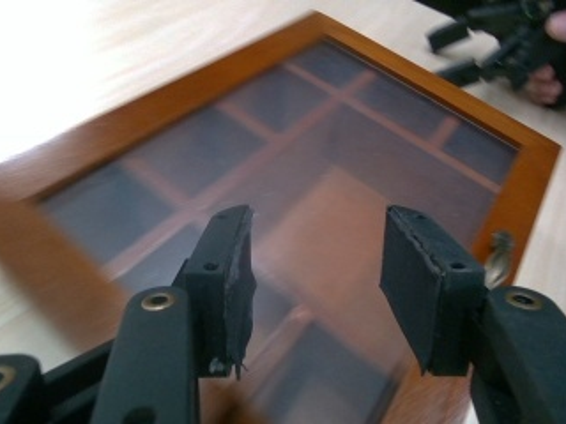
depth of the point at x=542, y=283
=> 249 mm
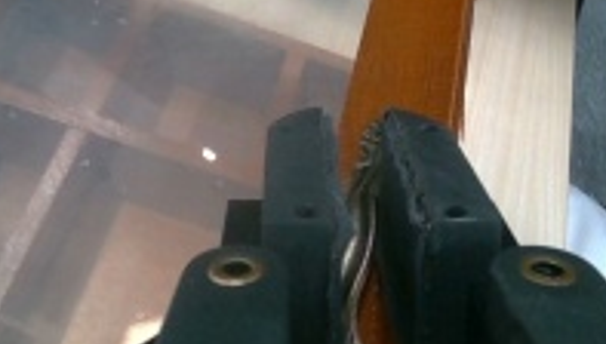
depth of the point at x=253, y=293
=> 70 mm
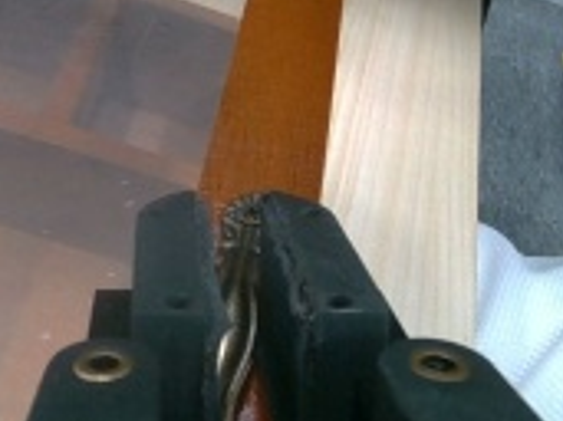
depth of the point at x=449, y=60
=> 341 mm
